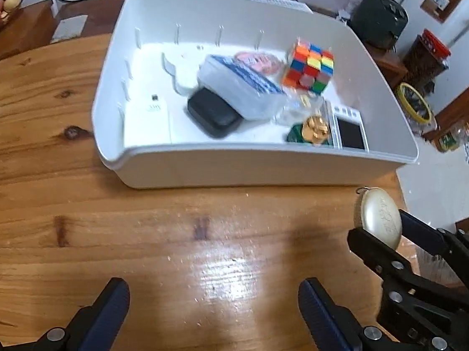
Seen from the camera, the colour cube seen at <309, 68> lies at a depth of 25.6cm.
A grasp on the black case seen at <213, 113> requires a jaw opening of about 3.7cm.
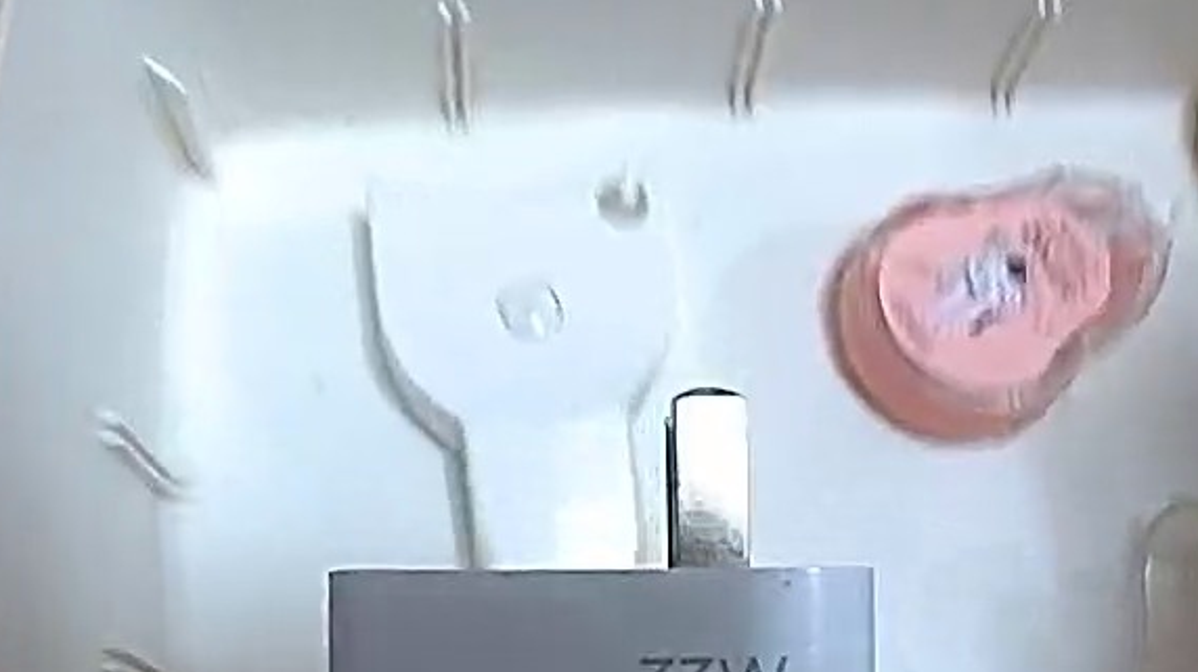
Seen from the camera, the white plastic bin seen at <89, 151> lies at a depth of 19.0cm.
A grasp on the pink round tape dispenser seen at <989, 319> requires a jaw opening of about 4.5cm.
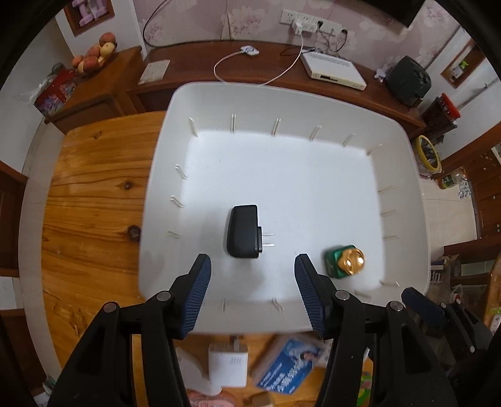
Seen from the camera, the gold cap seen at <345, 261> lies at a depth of 18.6cm.
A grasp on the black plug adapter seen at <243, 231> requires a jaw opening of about 3.8cm.
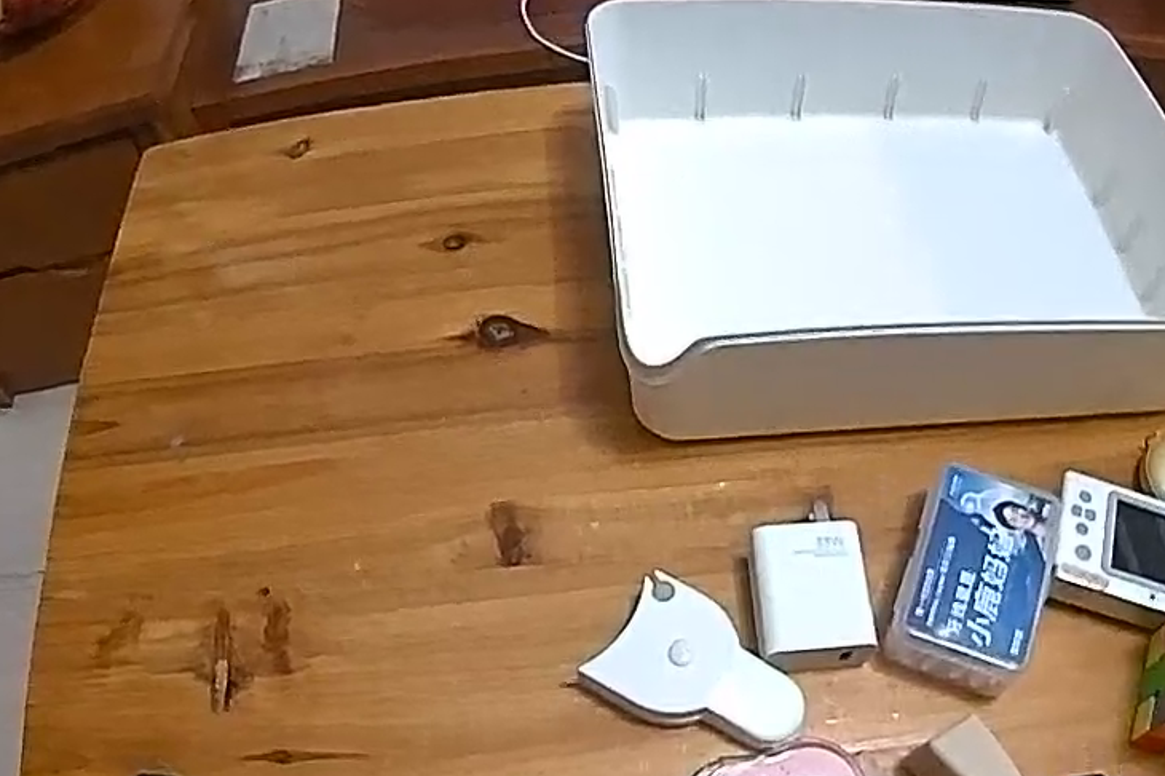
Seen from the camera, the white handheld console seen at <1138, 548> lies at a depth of 38.4cm.
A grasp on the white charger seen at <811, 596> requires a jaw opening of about 4.9cm.
